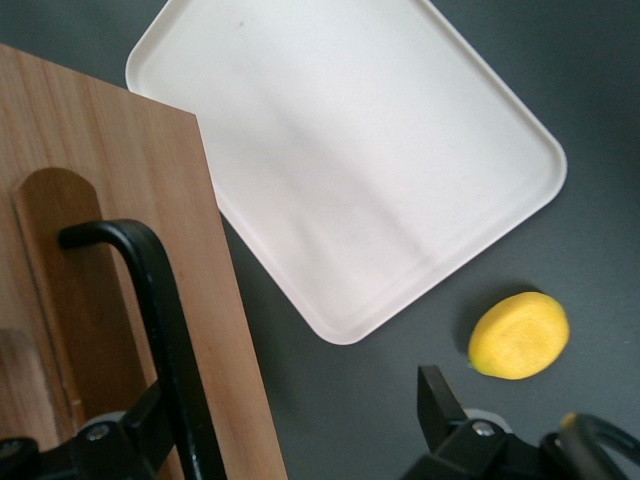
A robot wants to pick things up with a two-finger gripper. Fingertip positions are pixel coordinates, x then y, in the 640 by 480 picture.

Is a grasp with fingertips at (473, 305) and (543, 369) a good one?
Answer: Yes

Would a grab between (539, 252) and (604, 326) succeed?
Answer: No

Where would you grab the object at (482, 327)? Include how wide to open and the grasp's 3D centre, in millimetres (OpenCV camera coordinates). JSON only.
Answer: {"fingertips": [[459, 342], [571, 331]], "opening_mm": 90, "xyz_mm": [162, 84, 330]}

